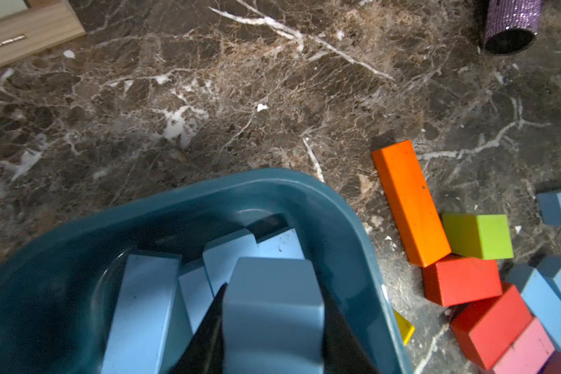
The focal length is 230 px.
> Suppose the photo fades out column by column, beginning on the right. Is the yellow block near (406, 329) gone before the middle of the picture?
yes
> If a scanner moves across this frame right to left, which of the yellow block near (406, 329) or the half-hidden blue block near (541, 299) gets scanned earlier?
the half-hidden blue block
